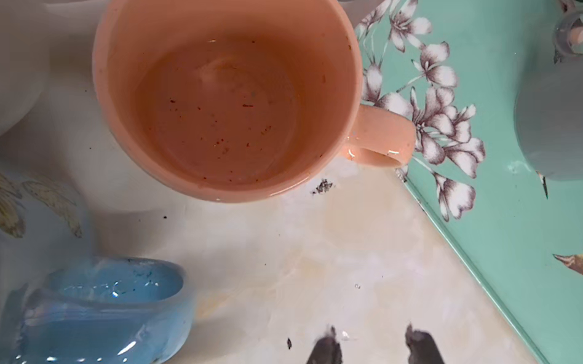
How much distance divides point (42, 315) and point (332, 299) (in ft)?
0.504

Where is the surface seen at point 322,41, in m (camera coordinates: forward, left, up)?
(0.174, -0.014, 0.057)

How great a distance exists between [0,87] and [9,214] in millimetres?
78

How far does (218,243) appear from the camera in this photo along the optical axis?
0.237 meters

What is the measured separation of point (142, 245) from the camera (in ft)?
0.755

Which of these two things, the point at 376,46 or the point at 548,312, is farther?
the point at 548,312

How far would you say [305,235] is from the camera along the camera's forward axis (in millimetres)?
246

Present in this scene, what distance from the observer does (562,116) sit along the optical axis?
0.785ft

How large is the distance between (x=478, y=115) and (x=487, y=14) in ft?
0.239

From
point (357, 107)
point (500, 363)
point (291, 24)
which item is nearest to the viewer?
point (357, 107)

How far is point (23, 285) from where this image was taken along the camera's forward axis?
12.4cm

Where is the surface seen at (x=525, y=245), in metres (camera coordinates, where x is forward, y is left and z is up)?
(0.271, -0.166, -0.042)

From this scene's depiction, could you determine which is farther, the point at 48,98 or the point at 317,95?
the point at 48,98

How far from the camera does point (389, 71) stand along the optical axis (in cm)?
25.4

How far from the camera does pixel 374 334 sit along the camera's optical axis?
253 millimetres

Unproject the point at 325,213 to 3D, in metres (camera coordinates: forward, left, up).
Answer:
(0.248, -0.022, -0.016)

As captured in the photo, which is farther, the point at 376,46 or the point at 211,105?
the point at 376,46

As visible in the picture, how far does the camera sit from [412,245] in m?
0.259

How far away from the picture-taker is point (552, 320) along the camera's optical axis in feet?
0.902

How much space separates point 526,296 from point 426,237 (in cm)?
8.6

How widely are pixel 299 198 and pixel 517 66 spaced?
0.186 m

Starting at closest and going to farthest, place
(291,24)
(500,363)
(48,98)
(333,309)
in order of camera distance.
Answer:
(291,24)
(48,98)
(333,309)
(500,363)

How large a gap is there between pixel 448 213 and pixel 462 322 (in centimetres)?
6.7
